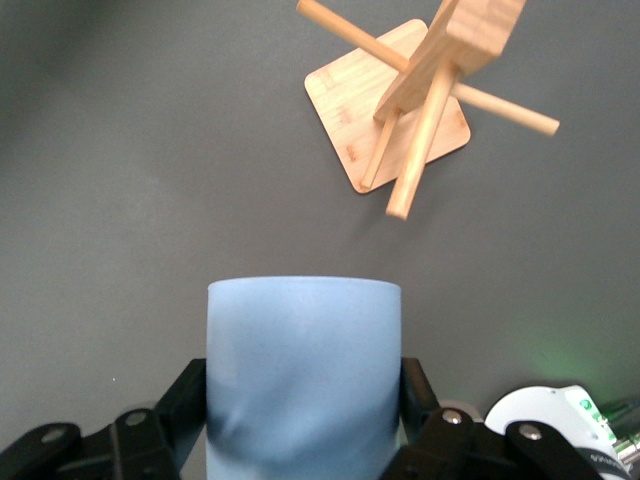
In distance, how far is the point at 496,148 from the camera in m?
0.488

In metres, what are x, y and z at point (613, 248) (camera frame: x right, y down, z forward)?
(0.387, 0.009, 0.510)

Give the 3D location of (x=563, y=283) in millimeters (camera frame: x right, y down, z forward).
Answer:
(328, 57, 522)

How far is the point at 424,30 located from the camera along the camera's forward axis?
1.488 feet

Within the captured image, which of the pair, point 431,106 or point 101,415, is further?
point 101,415

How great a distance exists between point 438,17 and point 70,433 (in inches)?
8.52

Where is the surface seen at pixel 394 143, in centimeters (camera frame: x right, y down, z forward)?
(8.9, -12.2, 48.0)

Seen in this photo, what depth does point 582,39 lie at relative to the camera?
0.459m

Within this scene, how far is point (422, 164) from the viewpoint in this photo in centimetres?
18.3

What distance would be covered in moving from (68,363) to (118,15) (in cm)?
48.8

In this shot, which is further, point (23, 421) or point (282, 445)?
point (23, 421)

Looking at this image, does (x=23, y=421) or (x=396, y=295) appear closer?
(x=396, y=295)

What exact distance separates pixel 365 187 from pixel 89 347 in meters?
0.463

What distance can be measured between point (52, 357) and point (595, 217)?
31.10 inches

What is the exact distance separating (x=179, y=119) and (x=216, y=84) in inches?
2.57

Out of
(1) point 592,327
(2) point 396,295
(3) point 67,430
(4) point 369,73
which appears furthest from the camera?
(1) point 592,327

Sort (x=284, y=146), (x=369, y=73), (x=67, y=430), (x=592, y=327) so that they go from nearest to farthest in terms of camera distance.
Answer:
1. (x=67, y=430)
2. (x=369, y=73)
3. (x=284, y=146)
4. (x=592, y=327)

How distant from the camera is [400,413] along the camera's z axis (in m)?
0.148

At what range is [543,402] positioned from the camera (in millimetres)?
519

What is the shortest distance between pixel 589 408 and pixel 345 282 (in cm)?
60.6

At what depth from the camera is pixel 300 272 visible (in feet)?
1.744

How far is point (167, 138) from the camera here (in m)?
0.498

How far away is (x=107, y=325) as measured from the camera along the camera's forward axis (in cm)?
55.6
